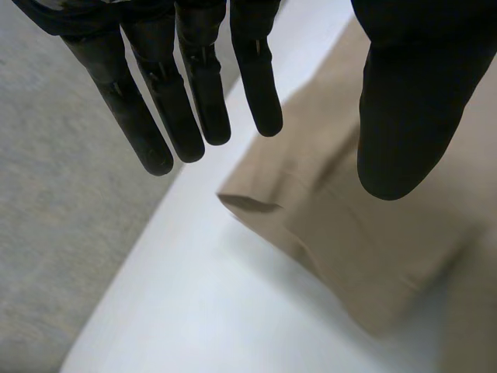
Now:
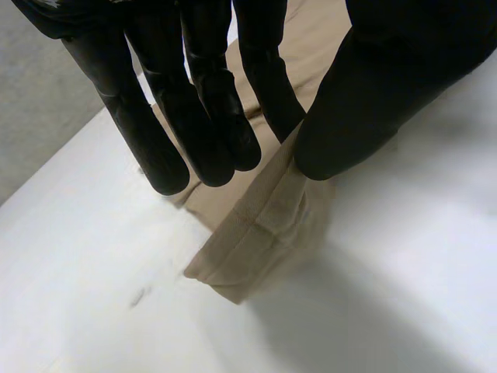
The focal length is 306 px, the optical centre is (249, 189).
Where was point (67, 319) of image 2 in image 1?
out of view
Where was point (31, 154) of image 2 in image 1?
[94, 275]
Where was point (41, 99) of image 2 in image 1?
[94, 206]
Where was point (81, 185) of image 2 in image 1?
[163, 315]
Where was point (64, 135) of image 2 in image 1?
[126, 242]
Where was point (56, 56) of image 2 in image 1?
[101, 150]
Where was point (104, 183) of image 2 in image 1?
[197, 309]
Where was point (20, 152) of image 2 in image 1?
[81, 277]
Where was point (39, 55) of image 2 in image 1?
[83, 155]
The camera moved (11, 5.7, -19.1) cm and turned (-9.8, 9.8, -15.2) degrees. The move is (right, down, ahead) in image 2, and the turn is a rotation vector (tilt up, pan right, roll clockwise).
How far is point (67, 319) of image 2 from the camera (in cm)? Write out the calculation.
Match in image 1: out of view, so can't triangulate
Depth by eye ~ 35.2 cm
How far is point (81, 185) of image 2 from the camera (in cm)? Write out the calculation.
Match in image 1: (163, 315)
Lens distortion: small
With the camera's turn undone = (163, 315) rotated by (9.8, -9.8, 15.2) degrees = (85, 231)
Parallax in y = 231 - 185 = 46 px
Pixels from centre = 231 - 189 = 42 px
Depth = (focal length * move down - pixels from centre * move ahead) / parallax = (306 * 5.7 - 42 * (-19.1)) / 46 = (1744.2 - (-802.2)) / 46 = 2546.4 / 46 = 55.4 cm
